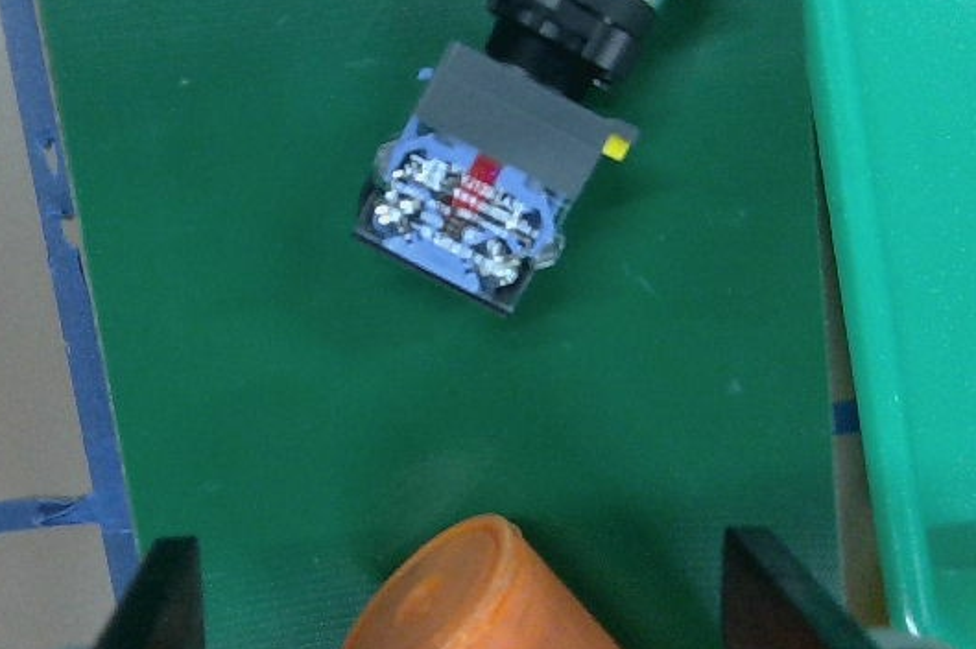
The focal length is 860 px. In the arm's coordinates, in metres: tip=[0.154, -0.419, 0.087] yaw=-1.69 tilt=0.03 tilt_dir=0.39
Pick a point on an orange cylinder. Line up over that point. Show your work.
Orange cylinder: at (489, 613)
Where the gripper would land: (451, 513)
Error right in the picture ≈ 0.005 m
Error up in the picture ≈ -0.007 m
Picture right, in the arm's axes = (cos(yaw), sin(yaw)) = (cos(-1.69), sin(-1.69)) = (-0.119, -0.993)
Picture up, in the arm's axes = (-sin(yaw), cos(yaw)) = (0.993, -0.119)
Move = error right · picture right + error up · picture up = 0.005 · (-0.119, -0.993) + (-0.007) · (0.993, -0.119) = (-0.008, -0.004) m
Goal = tip + move = (0.154, -0.419) + (-0.008, -0.004) = (0.146, -0.423) m
Length of the move = √((-0.008)² + (-0.004)²) = 0.009 m
Already lined up (within 0.02 m)? 0.009 < 0.02, so yes
